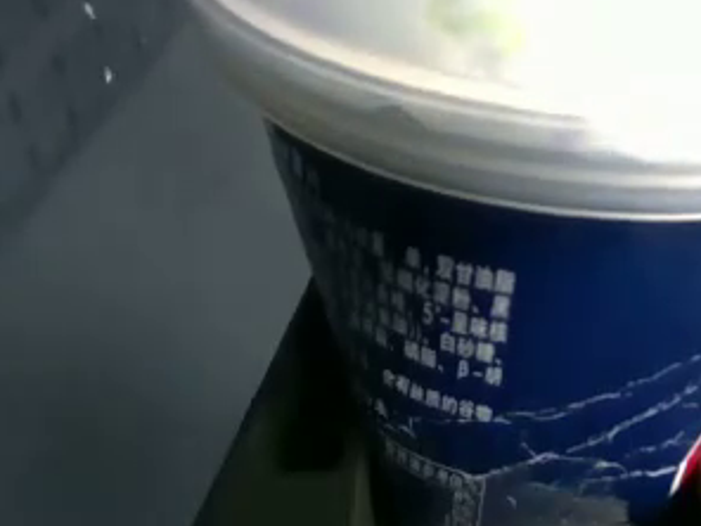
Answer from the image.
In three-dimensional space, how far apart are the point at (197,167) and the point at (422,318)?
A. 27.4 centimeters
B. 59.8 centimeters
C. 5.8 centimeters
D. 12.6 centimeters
A.
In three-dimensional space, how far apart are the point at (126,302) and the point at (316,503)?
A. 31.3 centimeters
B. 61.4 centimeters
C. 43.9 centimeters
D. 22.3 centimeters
D.
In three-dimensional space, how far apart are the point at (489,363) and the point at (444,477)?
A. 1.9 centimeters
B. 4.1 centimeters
A.
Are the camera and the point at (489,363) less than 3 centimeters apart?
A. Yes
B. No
B.
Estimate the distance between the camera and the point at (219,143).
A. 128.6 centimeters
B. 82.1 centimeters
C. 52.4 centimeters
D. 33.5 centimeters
D.
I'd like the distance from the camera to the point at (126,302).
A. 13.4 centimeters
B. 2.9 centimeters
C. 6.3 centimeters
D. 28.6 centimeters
D.
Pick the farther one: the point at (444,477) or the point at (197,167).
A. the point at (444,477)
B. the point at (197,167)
B.
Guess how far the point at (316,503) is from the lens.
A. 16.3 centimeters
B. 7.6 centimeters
B.
